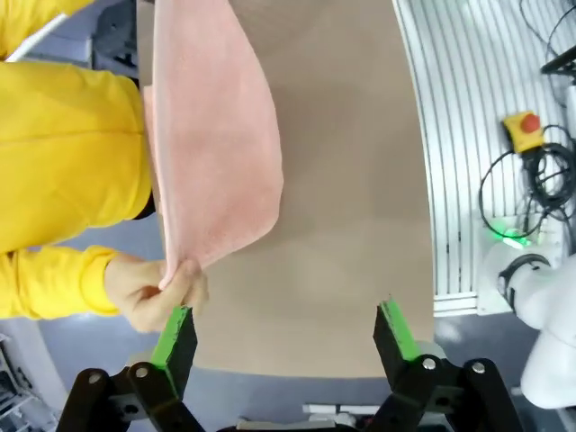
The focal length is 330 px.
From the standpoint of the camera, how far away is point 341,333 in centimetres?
66.3

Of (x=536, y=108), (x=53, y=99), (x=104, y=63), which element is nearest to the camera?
(x=53, y=99)

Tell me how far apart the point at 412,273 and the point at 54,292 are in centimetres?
62.6

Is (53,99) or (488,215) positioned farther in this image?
(488,215)

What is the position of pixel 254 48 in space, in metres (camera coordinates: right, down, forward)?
(-0.068, -0.354, 0.601)

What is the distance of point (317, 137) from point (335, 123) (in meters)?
0.043

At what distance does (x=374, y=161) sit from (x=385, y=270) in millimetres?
210

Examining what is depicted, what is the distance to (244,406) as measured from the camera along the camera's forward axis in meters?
1.888

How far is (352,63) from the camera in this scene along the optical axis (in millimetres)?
558

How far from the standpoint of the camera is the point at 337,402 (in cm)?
168.6

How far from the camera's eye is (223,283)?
28.25 inches

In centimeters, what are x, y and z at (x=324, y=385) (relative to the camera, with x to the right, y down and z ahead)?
(21.0, 93.0, 168.9)

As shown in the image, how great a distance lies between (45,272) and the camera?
0.402 m

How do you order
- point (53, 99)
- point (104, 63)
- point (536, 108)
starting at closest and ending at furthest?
point (53, 99)
point (536, 108)
point (104, 63)

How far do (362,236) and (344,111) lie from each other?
0.785 ft

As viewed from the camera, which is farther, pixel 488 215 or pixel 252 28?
pixel 488 215

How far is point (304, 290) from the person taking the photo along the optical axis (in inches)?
26.28

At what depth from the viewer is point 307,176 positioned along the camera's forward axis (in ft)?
2.043

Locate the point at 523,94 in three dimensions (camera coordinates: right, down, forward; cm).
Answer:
(55.4, -29.7, 58.4)

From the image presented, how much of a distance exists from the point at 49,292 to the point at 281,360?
0.518 m

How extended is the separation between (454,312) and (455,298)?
40mm

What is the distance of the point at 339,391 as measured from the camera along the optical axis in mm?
1669

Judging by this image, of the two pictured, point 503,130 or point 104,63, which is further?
point 104,63
